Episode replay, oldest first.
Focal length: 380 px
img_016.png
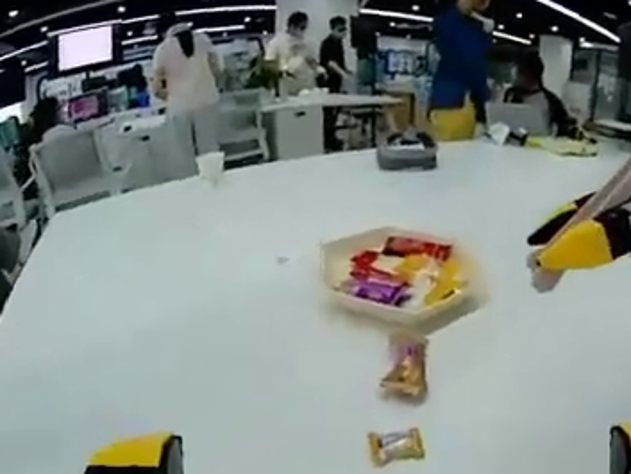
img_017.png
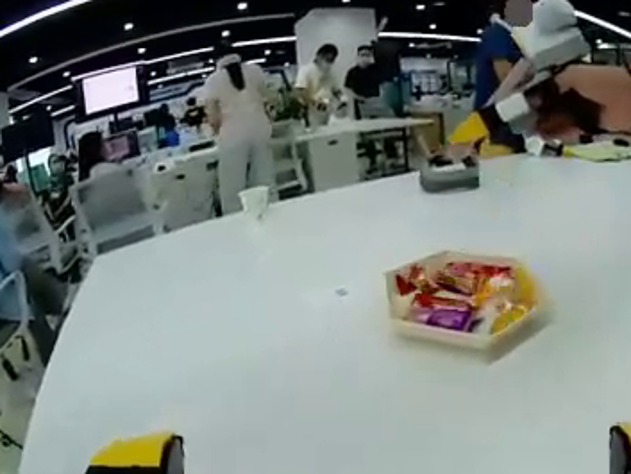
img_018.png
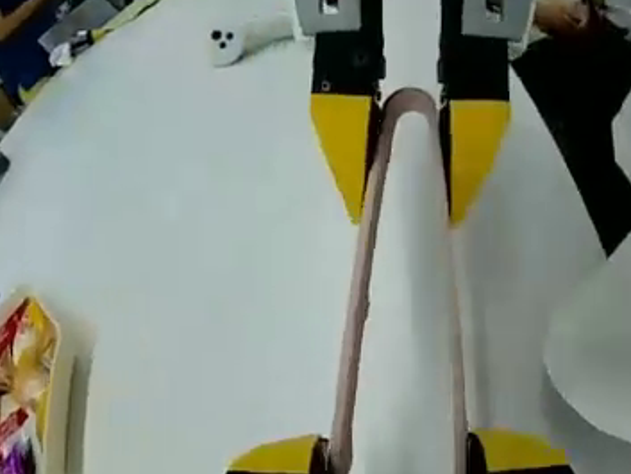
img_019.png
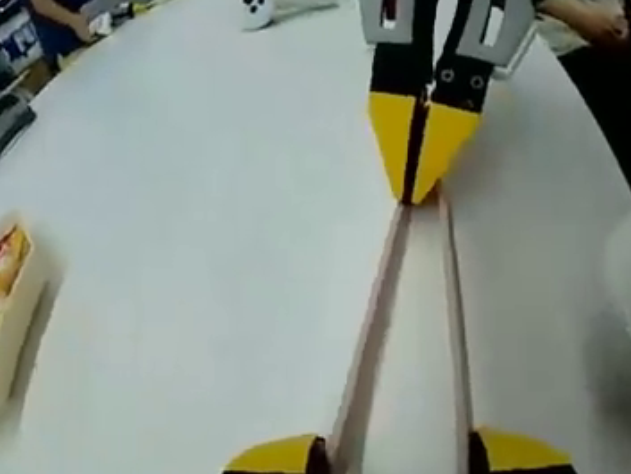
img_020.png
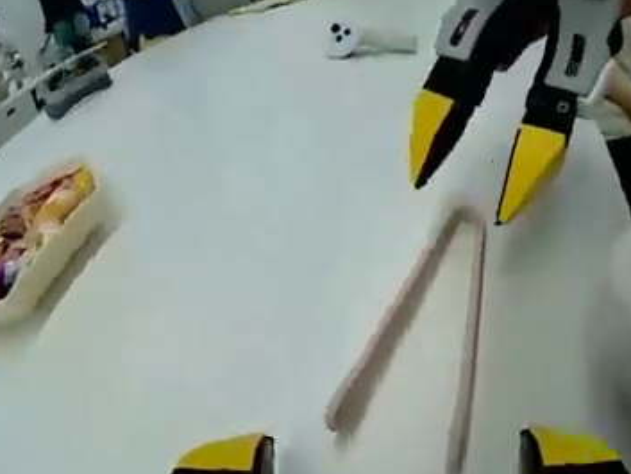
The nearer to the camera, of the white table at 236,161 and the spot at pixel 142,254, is the spot at pixel 142,254.
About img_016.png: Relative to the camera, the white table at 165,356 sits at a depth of 14.9 inches.
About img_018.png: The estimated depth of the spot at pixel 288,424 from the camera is 7.1 inches.
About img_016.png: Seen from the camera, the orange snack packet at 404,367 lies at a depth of 12.4 inches.
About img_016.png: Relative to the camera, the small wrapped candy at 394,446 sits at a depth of 10.1 inches.
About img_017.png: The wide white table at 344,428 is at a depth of 12.2 inches.
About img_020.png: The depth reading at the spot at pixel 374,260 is 7.7 inches.
